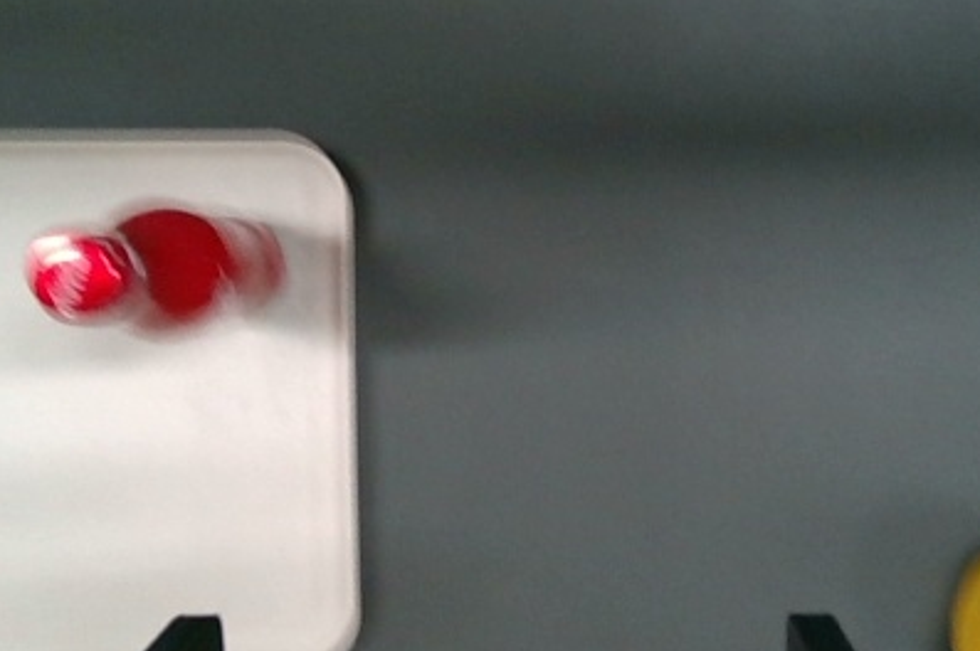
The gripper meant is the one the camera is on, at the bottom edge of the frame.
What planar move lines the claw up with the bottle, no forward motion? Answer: 4.9 inches to the left, 1.7 inches up
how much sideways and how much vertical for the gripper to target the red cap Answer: 5.4 inches to the left, 1.8 inches up
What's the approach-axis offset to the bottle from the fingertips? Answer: 6.8 inches
